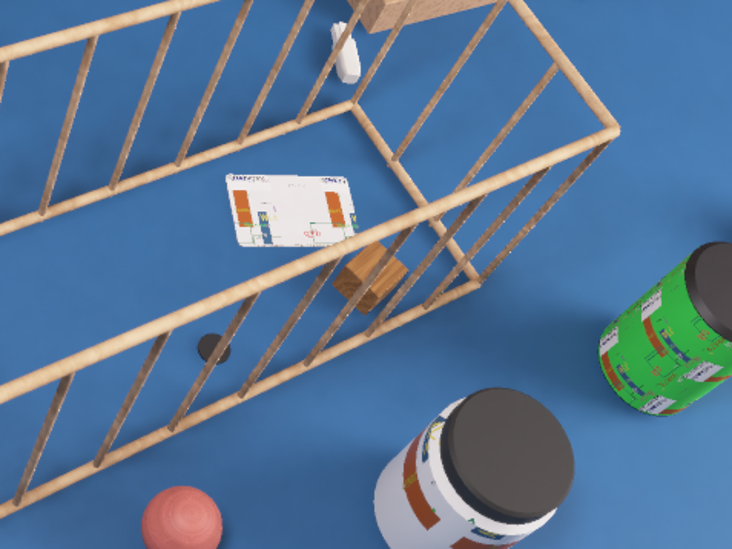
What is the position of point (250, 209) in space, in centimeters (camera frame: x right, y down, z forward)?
(-7.4, -4.2, 81.7)

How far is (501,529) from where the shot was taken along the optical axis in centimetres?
66.8

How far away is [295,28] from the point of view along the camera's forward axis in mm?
738

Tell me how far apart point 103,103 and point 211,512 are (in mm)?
296

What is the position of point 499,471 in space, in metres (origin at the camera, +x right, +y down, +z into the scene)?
(0.069, 0.102, 0.664)

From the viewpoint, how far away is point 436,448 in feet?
2.220

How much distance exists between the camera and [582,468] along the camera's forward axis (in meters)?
0.814

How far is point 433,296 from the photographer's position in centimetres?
80.8

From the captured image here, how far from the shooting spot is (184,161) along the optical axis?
80.8 cm

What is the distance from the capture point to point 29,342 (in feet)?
2.344

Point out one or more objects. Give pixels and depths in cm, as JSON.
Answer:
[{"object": "jar", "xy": [474, 482], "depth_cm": 65.5}, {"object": "block", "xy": [361, 269], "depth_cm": 79.5}, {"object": "card", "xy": [290, 210], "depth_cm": 82.9}]

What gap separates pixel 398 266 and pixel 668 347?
0.173 metres

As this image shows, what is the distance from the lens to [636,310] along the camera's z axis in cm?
82.8
